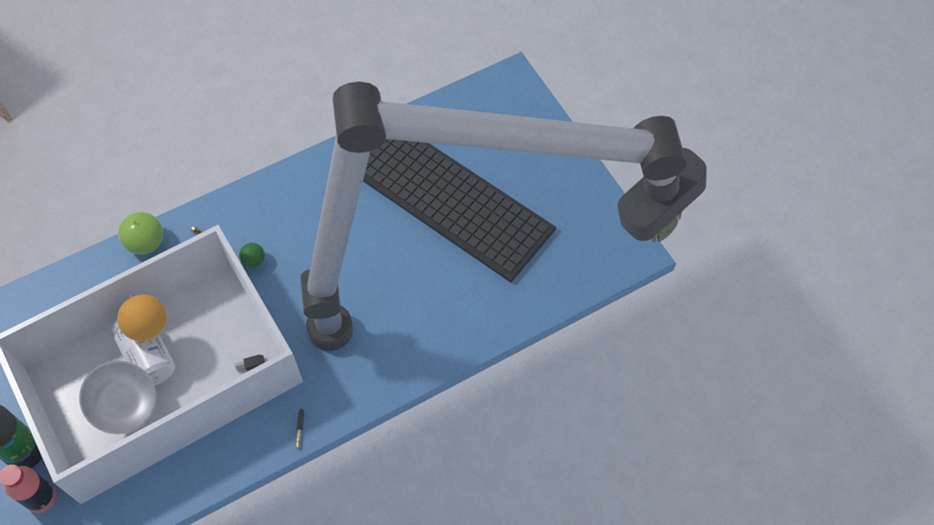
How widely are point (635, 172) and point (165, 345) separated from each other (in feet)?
4.818

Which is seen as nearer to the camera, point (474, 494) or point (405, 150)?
point (405, 150)

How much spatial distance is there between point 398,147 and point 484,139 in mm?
653

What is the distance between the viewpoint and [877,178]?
2797mm

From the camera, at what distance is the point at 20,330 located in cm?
162.3

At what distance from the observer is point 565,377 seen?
8.334 feet

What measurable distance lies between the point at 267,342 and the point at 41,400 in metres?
0.365

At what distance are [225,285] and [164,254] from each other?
138 millimetres

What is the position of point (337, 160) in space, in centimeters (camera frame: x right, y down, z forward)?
(-15.6, -12.3, 128.5)

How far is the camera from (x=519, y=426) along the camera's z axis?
2484mm

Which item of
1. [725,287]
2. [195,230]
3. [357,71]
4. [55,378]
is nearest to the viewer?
[55,378]

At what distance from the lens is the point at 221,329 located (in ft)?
5.731

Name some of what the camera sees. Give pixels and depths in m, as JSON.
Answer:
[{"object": "bottle", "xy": [28, 488], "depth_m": 1.534}, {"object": "keyboard", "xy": [458, 205], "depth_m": 1.840}]

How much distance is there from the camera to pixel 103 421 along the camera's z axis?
5.296ft

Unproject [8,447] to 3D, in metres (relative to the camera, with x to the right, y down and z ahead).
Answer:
(-0.670, 0.270, 1.553)

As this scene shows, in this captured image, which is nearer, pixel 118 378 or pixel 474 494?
pixel 118 378

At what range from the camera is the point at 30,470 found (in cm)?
154.8

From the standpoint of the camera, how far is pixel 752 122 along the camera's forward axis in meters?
2.878
